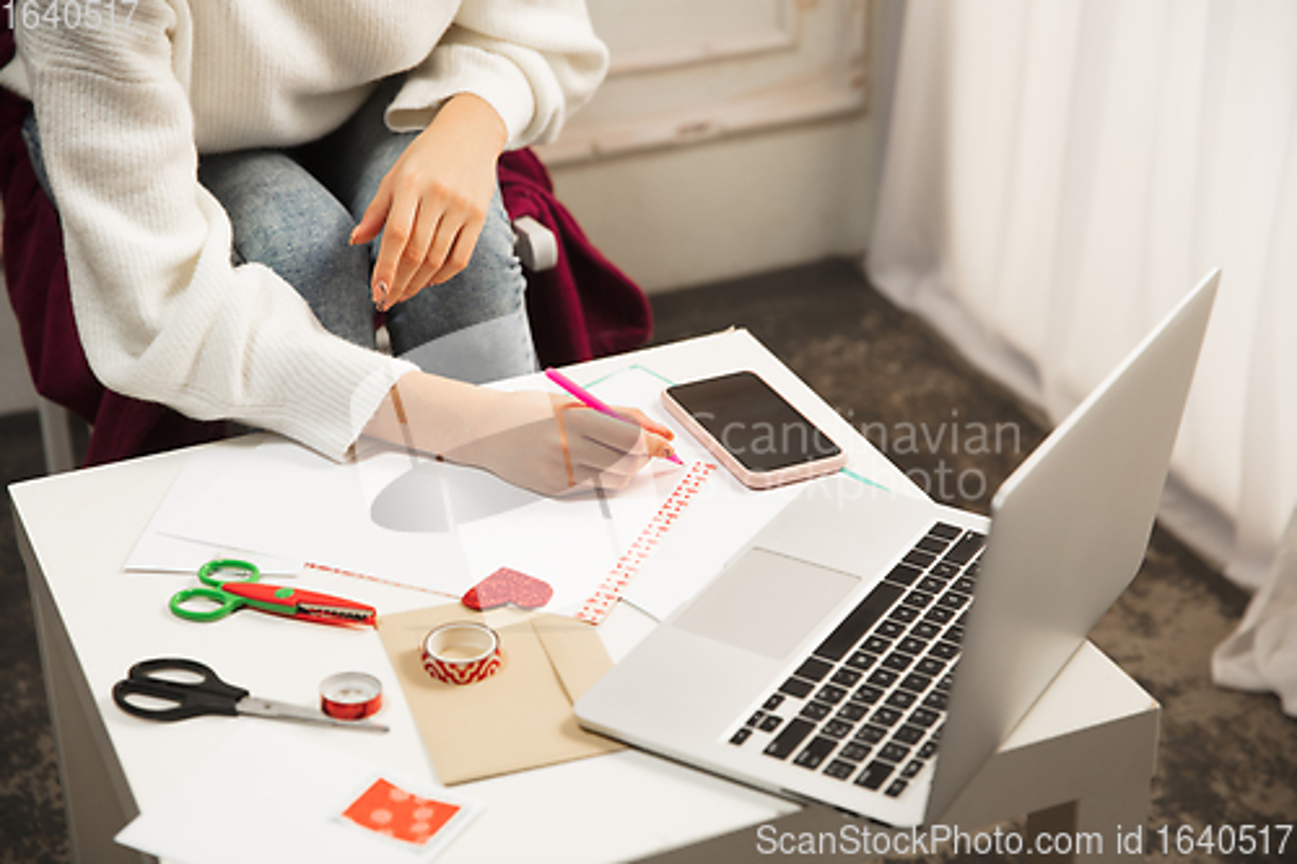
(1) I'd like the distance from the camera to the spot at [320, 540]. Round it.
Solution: 1.3 m or so.
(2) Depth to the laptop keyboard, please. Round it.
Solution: Maybe 1.2 m.
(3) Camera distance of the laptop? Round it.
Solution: Its depth is about 1.2 m.
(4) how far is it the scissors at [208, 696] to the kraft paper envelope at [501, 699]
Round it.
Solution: Best guess: 0.2 m.
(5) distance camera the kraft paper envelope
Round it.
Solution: Maybe 1.2 m.
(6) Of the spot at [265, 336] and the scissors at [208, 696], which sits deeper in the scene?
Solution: The spot at [265, 336], it's more distant.
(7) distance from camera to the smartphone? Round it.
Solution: Estimated at 1.4 m.
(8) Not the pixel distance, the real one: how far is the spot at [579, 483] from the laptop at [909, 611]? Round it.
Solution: Roughly 0.3 m in a straight line.
